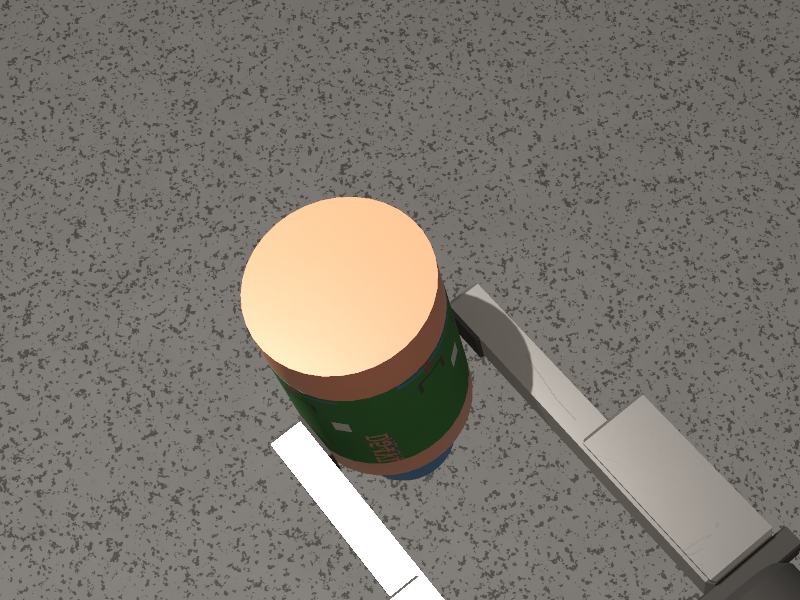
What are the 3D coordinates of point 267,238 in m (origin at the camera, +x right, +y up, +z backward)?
(-0.032, 0.015, -0.339)

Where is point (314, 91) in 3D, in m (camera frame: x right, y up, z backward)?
(-0.097, 0.236, -1.570)

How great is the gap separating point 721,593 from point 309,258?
4.96 inches

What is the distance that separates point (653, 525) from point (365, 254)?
96 millimetres

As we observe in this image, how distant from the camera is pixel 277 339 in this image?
32.6cm

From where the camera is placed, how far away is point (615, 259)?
58.37 inches

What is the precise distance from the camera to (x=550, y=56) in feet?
5.23

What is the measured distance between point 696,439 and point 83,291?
652 mm

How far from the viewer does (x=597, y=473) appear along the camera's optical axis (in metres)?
0.35

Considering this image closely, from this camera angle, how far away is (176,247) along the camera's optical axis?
4.863 feet

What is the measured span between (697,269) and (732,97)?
0.744ft

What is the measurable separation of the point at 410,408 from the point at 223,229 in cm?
116.7

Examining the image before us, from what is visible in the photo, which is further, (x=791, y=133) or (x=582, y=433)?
(x=791, y=133)

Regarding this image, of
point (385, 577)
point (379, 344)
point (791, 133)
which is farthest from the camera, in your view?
point (791, 133)

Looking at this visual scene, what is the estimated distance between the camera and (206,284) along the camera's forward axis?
1.46m

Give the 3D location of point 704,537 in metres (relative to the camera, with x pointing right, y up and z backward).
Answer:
(0.073, -0.057, -0.331)

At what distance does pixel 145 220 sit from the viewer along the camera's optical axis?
4.907 feet

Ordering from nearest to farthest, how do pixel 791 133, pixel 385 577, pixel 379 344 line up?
pixel 379 344 → pixel 385 577 → pixel 791 133

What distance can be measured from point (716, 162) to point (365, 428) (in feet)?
4.12

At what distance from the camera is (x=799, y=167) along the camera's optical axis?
5.036ft

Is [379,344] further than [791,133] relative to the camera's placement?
No

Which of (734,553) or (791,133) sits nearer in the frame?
(734,553)

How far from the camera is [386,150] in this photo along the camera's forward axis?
60.53 inches
